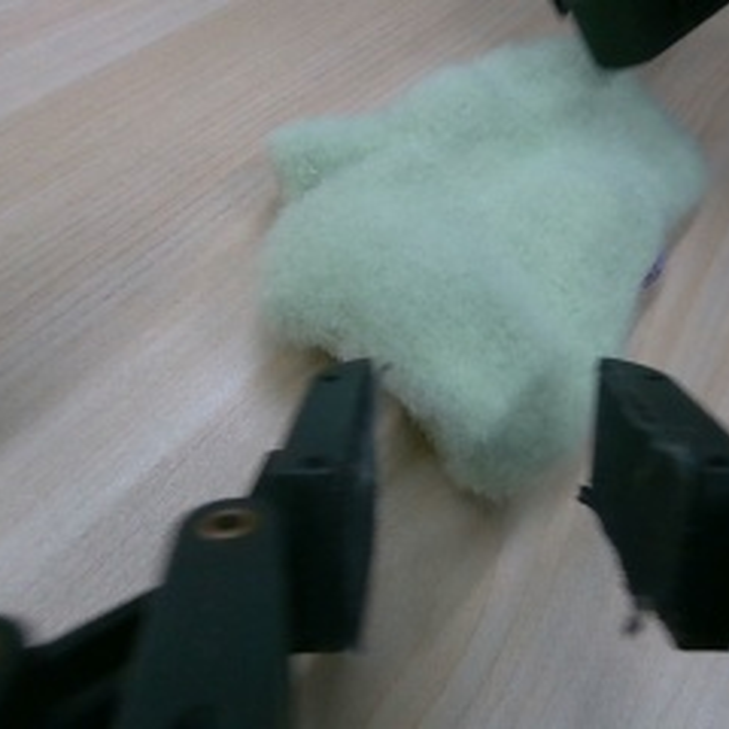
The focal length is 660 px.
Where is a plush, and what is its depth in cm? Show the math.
Pixel: (484, 205)
Opposite edges: (348, 118), (621, 341)
Size in pixels = sqrt((621 - 348)**2 + (341 - 118)**2) = 353 px
Actual size ~ 7.1 cm
Depth = focal length * actual size / size in pixels = 660 * 7.1 / 353 = 13.3 cm
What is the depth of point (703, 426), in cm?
7.9
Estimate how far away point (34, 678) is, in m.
0.057
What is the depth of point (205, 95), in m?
0.156
